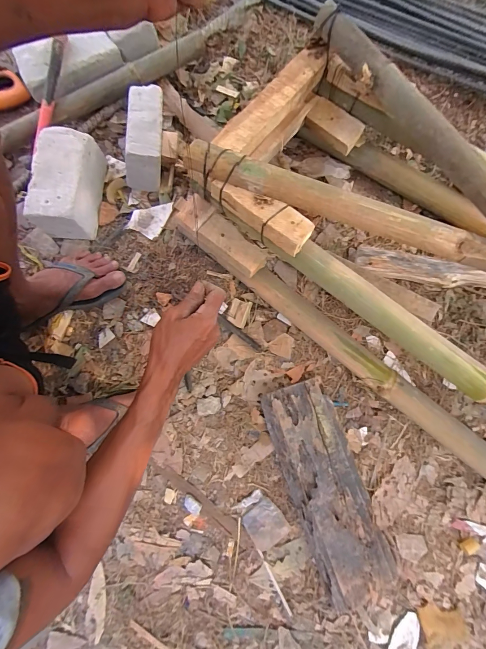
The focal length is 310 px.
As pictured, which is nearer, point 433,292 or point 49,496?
point 49,496

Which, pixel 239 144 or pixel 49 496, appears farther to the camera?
pixel 239 144

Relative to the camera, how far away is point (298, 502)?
571mm

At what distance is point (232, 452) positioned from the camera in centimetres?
61.8

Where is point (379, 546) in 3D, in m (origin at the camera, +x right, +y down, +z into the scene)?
(0.244, 0.395, 0.551)

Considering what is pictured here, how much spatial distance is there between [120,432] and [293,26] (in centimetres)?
99.7

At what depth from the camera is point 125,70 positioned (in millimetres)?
677

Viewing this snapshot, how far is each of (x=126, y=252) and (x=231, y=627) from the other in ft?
2.490

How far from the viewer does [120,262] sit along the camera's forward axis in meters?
0.674

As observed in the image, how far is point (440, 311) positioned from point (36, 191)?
85.8 cm

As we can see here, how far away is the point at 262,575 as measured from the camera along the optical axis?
580 mm

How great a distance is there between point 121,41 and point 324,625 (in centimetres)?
124.6

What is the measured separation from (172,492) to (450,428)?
21.47 inches

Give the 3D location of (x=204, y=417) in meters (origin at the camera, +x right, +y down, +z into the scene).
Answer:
(-0.078, 0.190, 0.631)

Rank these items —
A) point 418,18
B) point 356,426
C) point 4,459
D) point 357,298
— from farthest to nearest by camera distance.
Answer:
point 418,18 → point 356,426 → point 357,298 → point 4,459

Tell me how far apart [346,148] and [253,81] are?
315mm

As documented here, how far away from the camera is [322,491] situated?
0.553 metres

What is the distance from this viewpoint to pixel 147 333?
655 mm

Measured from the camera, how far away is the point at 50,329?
647mm

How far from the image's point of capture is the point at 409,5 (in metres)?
0.719

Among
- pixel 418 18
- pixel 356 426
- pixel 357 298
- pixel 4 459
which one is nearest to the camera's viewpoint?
pixel 4 459

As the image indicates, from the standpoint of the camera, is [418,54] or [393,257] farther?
[418,54]

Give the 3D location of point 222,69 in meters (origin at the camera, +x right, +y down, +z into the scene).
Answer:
(-0.051, -0.635, 0.770)
